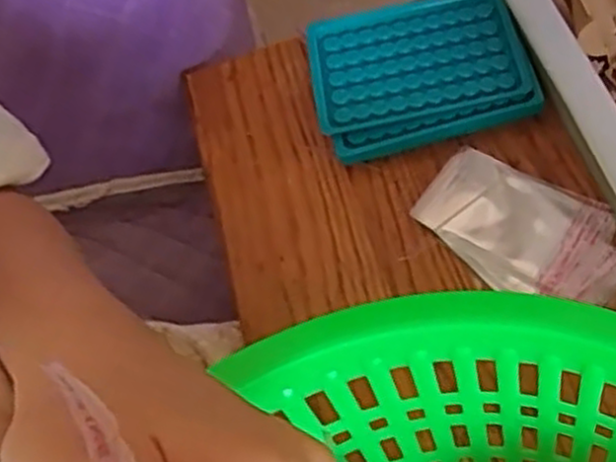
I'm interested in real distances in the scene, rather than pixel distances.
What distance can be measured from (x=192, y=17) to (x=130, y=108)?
0.078 m

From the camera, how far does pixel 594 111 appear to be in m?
0.305

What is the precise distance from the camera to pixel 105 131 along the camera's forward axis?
1.920 ft

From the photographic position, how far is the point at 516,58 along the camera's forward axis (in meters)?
0.458

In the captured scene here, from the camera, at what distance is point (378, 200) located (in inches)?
17.94

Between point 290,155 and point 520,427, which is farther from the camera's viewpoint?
point 290,155

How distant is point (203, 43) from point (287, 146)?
0.381 ft

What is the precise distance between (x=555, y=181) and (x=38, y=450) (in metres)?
0.320

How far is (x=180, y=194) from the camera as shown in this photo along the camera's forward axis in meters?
0.644

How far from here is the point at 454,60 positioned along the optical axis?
471 millimetres

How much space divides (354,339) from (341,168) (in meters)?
0.201

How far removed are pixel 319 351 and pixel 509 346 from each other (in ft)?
0.237

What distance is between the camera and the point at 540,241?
16.03 inches

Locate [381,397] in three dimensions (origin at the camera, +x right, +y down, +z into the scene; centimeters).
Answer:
(3.1, 6.8, 30.9)

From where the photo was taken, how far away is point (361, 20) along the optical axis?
51.1 centimetres

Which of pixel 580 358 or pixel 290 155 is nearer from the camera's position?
pixel 580 358

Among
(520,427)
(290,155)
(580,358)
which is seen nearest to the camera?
(580,358)

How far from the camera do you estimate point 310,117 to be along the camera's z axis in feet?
1.671

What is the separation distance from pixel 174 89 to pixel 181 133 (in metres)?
0.042

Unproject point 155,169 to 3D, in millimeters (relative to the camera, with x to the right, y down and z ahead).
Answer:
(-107, -47, 631)

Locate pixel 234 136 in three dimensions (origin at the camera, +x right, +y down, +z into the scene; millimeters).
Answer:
(-41, -60, 515)

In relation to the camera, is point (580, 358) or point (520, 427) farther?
point (520, 427)

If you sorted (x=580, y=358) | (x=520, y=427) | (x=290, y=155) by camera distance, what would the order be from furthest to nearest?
(x=290, y=155)
(x=520, y=427)
(x=580, y=358)
